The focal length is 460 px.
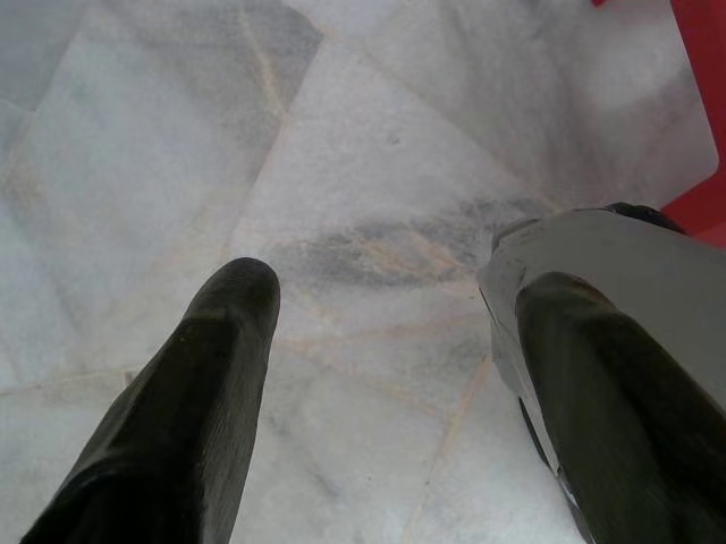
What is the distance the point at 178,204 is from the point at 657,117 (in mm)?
526

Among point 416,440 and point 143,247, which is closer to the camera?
point 416,440

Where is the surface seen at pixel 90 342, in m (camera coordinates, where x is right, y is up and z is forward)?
(-0.332, -0.087, 0.550)

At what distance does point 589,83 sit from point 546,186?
0.382ft

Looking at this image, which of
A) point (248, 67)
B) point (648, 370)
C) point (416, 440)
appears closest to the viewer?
point (648, 370)

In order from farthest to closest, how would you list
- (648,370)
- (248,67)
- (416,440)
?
1. (248,67)
2. (416,440)
3. (648,370)

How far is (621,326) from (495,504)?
46.7cm

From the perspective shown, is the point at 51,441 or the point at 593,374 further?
the point at 51,441

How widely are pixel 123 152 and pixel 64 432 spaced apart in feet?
1.13

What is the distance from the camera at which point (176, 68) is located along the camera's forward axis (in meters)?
0.55

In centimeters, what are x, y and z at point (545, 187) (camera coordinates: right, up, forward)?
(18.5, 8.6, 48.0)

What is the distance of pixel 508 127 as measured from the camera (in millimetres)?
488

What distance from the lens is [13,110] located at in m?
0.58

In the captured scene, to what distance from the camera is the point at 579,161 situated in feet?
1.56

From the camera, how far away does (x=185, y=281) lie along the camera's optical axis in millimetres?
534

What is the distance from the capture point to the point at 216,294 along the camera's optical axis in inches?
3.26

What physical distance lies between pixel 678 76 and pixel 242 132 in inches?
18.25

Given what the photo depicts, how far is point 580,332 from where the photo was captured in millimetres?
76

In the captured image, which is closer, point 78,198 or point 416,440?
point 416,440

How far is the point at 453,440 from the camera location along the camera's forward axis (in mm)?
478

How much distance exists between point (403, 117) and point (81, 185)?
0.40 meters

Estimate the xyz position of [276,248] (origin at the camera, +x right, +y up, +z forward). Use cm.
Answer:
(-10.2, 2.4, 51.9)

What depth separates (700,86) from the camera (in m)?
0.38
